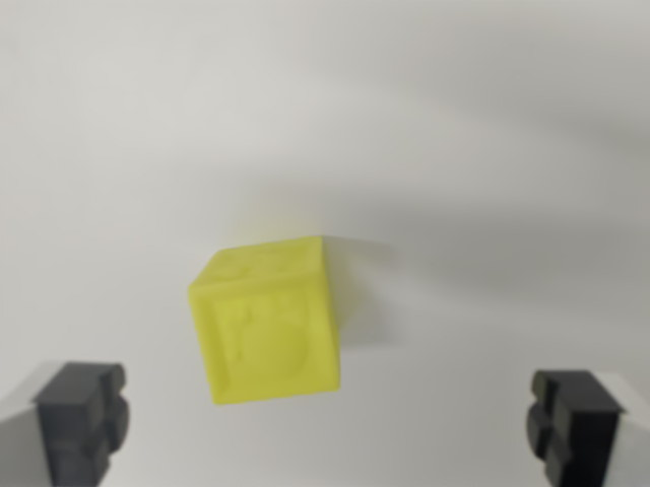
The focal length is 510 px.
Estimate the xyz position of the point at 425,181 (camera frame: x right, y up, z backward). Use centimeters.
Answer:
(4.4, 3.1, -24.6)

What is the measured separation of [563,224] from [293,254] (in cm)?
13.1

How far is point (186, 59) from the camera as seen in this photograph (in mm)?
233

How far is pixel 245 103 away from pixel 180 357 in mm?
136

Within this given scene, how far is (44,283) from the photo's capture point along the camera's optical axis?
0.861 feet

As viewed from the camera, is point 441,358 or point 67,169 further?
point 441,358

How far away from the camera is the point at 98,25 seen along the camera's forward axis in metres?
0.230

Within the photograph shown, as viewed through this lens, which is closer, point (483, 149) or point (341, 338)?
point (483, 149)

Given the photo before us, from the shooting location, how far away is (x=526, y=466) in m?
0.287

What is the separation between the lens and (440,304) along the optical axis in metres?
0.262

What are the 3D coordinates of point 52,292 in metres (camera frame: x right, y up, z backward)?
(-0.143, -0.024, -0.264)

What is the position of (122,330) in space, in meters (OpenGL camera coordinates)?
(-0.110, -0.044, -0.269)

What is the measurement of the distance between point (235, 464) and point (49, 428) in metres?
0.221

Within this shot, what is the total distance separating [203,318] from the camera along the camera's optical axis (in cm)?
21.1

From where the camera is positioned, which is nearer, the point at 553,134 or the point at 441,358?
the point at 553,134

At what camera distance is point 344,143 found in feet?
0.793

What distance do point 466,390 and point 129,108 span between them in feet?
0.721

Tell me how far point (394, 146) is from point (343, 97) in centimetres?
3.3

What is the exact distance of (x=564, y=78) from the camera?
0.233m

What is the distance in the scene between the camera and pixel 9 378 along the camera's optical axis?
0.277 metres

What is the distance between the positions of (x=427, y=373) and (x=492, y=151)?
4.68 inches
